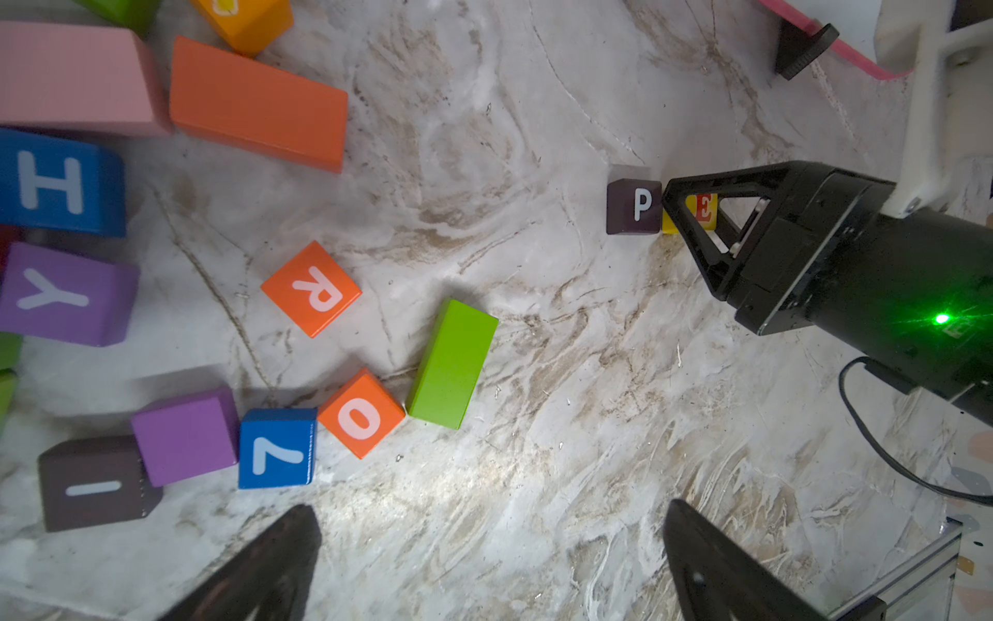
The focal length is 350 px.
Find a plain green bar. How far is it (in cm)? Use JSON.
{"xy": [456, 352], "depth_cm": 18.0}
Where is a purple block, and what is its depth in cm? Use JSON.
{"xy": [184, 428], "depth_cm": 14.2}
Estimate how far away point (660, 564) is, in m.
0.275
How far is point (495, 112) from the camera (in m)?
0.189
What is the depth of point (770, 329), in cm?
15.9
